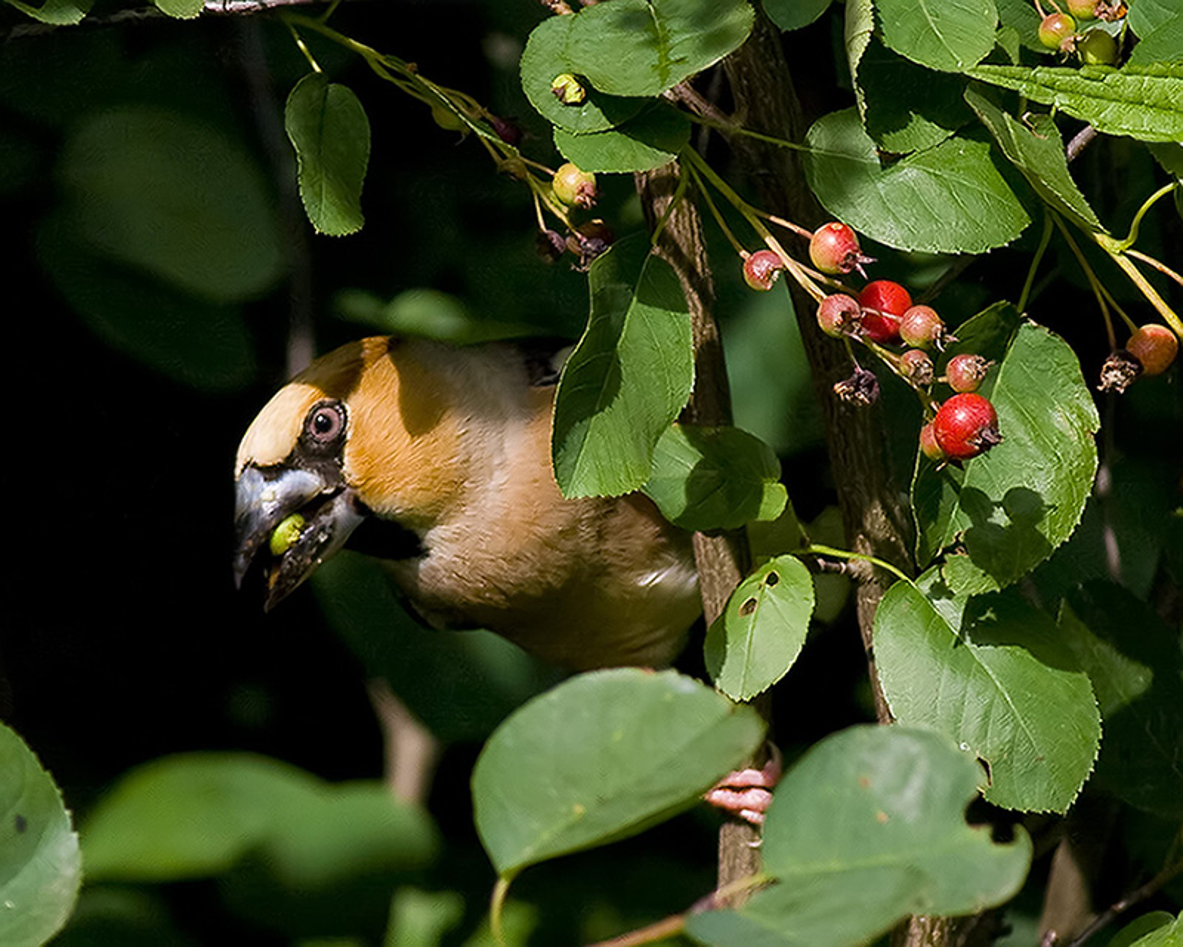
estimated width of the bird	5 centimetres
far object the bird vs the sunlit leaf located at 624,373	The bird
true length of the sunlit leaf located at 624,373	3 centimetres
